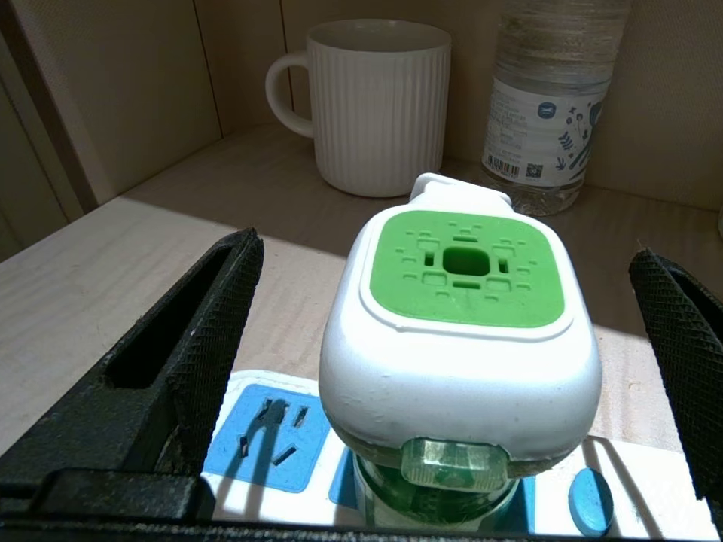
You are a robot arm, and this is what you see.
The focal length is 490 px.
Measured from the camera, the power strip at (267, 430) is 6.0 inches away.
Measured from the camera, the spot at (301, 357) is 8.5 inches away.
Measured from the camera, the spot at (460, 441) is 2.9 inches away.
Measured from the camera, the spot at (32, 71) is 10.7 inches away.
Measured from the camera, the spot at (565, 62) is 9.8 inches away.
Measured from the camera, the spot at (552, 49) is 9.8 inches away.
